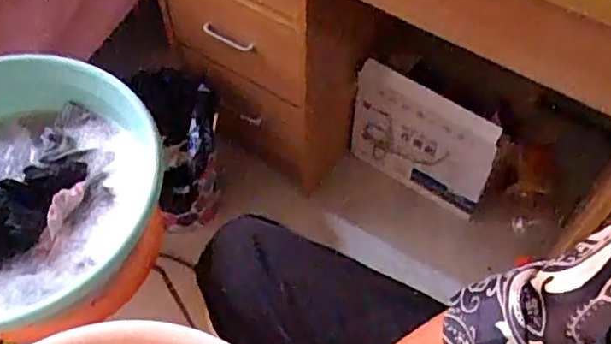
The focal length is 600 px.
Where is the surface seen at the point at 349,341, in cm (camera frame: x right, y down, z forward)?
(4.5, 17.5, 60.4)

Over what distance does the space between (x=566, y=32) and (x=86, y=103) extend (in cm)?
56.2

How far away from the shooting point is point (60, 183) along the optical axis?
69.6cm

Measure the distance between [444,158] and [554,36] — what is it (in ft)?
1.784

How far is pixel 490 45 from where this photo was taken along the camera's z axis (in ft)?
2.403

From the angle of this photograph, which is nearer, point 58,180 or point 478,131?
point 58,180

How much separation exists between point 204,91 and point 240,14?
0.212 m

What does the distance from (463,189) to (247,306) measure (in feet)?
2.393

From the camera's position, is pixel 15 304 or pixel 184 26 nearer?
pixel 15 304

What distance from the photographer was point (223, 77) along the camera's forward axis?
113.4 cm

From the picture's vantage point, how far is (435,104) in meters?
1.141

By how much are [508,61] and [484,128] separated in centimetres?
38.1

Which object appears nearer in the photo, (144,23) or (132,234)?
(132,234)

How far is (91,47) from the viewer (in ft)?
3.820

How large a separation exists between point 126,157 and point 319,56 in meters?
0.498

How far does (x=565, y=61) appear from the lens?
69.9 centimetres

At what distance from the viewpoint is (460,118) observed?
112.0 centimetres

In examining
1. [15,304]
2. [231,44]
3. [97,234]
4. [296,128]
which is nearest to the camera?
[15,304]

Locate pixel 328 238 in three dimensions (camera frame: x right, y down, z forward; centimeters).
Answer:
(4.8, 14.4, 127.3)

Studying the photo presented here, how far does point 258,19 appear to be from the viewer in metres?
0.974

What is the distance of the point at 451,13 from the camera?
0.721 metres

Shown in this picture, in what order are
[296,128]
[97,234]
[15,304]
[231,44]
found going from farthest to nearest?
[296,128] → [231,44] → [97,234] → [15,304]

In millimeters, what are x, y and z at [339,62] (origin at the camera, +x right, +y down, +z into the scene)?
(62, -198, 1132)
